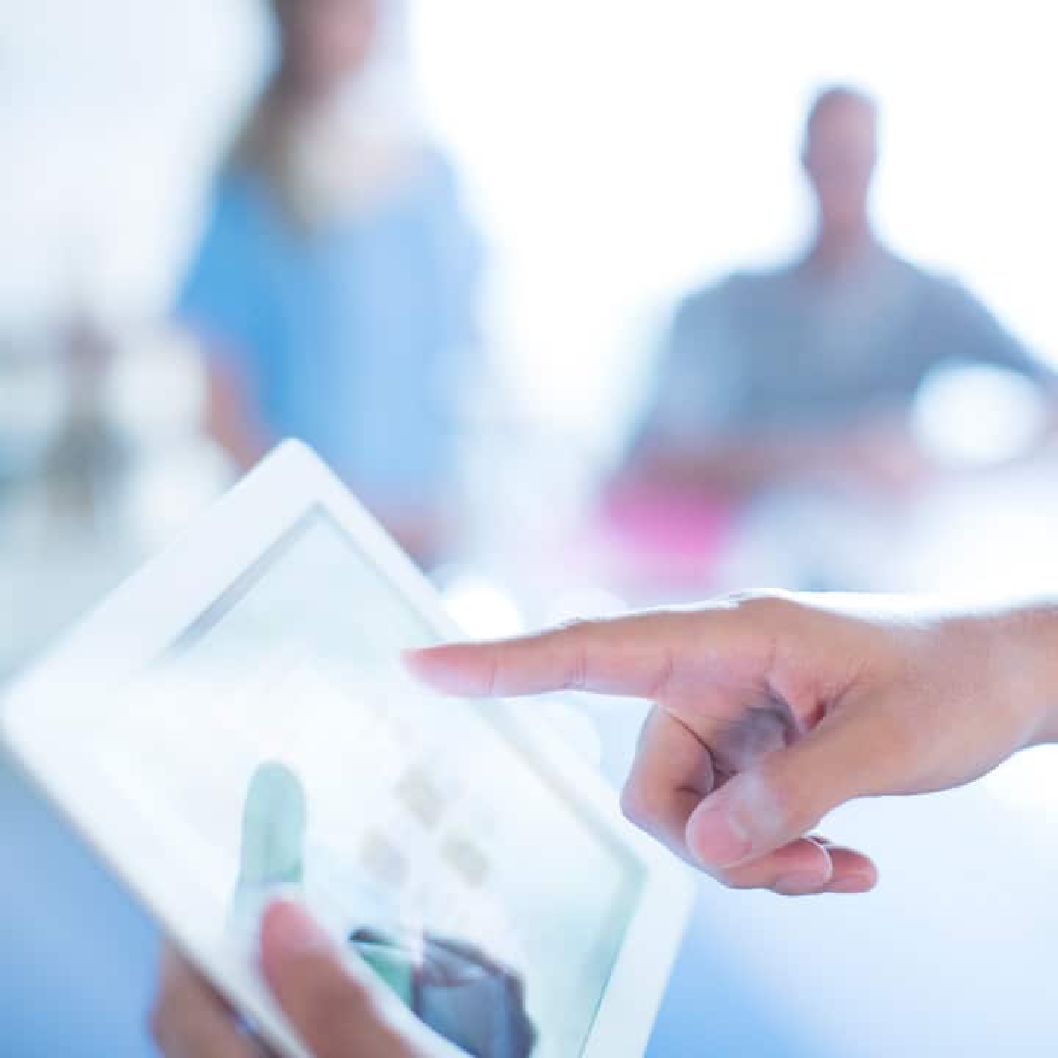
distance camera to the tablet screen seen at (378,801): 63 centimeters
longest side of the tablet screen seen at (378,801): 18 centimeters
